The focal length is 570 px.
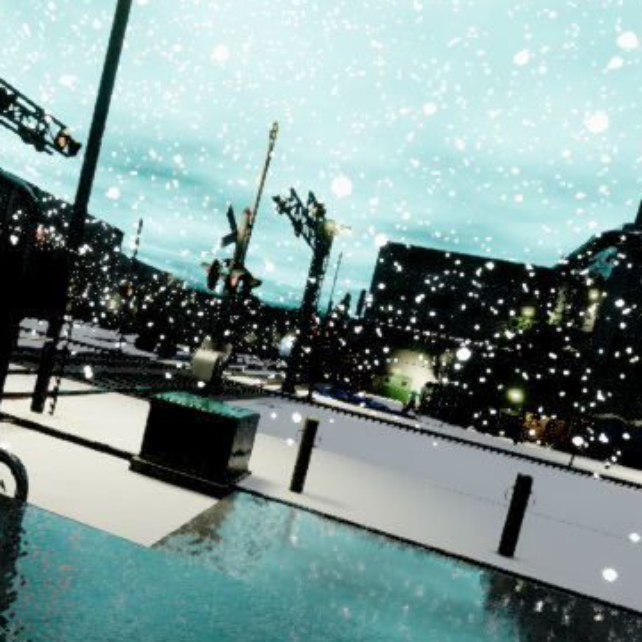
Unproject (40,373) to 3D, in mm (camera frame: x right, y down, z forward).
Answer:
(-5062, 964, 9534)

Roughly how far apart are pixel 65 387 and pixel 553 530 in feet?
35.9

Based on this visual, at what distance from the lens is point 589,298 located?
4506cm

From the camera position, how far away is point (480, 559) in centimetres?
780

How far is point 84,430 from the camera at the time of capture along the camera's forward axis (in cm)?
913

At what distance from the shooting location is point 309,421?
8794mm

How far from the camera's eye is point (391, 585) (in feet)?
19.8

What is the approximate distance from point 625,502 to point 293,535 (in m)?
18.0

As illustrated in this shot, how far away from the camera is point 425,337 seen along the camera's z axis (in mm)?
56453

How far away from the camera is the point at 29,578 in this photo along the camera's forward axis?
119 cm

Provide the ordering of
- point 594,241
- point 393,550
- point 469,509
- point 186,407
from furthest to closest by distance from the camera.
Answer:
point 594,241, point 469,509, point 186,407, point 393,550

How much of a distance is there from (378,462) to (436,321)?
43236mm

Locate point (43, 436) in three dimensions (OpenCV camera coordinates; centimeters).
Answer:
(-454, 190, 861)

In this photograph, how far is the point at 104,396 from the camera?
13303mm

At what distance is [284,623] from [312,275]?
29833 millimetres

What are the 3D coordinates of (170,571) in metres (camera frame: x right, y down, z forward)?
(-0.41, 0.69, 1.45)

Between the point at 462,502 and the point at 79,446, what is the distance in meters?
7.46

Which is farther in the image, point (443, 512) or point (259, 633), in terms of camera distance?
point (443, 512)

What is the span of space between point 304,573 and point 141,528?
5.92 feet

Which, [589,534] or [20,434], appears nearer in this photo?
[20,434]

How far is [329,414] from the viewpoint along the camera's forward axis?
1040 inches

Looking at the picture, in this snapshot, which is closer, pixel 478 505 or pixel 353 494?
pixel 353 494

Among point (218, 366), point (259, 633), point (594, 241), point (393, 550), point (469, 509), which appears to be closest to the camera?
point (259, 633)
